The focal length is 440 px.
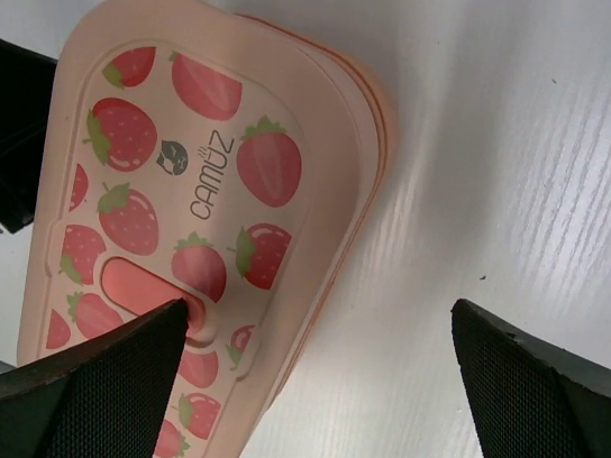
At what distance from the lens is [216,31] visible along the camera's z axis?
0.409ft

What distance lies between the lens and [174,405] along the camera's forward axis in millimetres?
166

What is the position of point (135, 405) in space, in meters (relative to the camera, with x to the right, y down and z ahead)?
(-0.042, 0.044, 0.110)

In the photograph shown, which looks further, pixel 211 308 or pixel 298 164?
pixel 211 308

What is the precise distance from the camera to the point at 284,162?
127mm

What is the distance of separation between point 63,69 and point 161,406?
0.351 feet

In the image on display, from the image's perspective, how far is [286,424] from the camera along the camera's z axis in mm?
284

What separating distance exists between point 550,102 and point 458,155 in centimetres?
4.2

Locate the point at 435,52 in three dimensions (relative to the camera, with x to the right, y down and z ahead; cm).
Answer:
(5.6, -7.6, 18.9)

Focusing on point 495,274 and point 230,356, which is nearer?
point 230,356

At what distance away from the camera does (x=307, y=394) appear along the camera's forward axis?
270 mm

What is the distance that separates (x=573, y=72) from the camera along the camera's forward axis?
17.4 centimetres

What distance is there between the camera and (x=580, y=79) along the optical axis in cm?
17.4

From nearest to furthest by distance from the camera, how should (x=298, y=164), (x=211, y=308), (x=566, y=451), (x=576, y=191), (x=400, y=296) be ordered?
(x=566, y=451) < (x=298, y=164) < (x=211, y=308) < (x=576, y=191) < (x=400, y=296)

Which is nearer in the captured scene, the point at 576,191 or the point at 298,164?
the point at 298,164

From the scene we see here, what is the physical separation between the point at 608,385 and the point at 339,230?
77mm

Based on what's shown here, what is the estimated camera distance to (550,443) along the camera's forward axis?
0.267 feet

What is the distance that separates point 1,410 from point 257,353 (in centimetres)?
8.8

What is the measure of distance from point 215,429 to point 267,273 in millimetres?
70

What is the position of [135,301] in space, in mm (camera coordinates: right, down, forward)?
(-60, 26, 158)

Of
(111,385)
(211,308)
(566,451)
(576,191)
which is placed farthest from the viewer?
(576,191)

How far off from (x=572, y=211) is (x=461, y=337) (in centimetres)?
9.6

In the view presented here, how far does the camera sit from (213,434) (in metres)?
0.164
